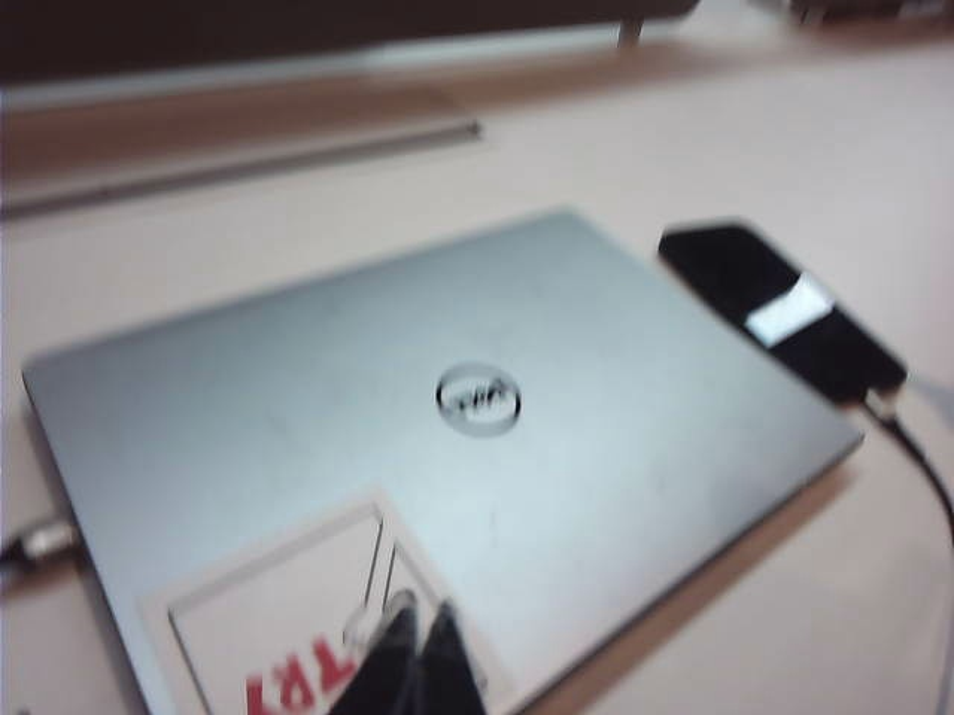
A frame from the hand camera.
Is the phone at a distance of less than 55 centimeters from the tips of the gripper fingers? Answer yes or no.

yes

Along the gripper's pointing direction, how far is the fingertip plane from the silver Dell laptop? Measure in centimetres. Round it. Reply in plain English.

19 centimeters from the fingertips.

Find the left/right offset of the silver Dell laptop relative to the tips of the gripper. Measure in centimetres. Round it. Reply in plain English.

Roughly 5 centimeters to the right.

